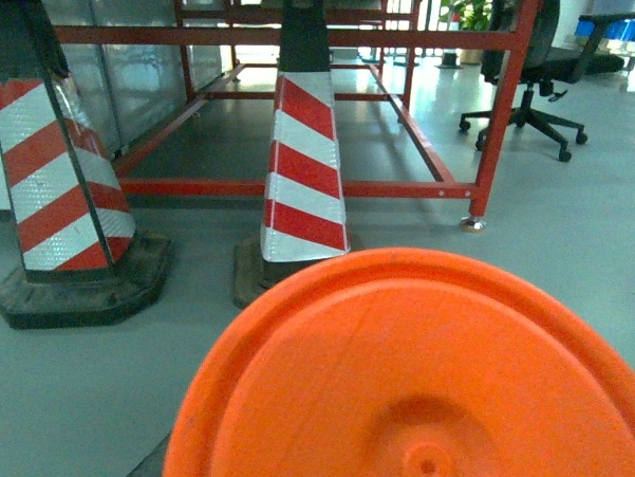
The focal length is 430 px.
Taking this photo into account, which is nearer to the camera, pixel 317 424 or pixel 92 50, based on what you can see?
pixel 317 424

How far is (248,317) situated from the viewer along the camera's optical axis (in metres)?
0.094

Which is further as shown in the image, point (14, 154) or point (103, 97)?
point (103, 97)

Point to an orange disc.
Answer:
(419, 380)

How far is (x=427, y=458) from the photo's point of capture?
0.078 metres

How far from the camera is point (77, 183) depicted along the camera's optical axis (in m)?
0.886

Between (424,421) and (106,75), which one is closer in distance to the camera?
(424,421)

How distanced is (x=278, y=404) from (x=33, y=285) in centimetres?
109.4

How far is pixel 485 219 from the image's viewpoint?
1421 millimetres

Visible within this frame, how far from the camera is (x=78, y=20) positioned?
1.455 metres

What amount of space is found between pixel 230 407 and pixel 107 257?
3.250ft

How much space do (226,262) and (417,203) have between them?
2.387ft

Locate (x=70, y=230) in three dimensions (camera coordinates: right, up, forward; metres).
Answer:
(-0.537, 0.018, 0.921)

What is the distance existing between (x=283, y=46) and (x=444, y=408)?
0.880 meters

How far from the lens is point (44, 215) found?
90.2 cm

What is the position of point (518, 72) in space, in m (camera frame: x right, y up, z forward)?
(0.527, 0.437, 1.114)

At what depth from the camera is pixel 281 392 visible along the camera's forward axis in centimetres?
8.6

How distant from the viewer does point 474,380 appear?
0.083 m
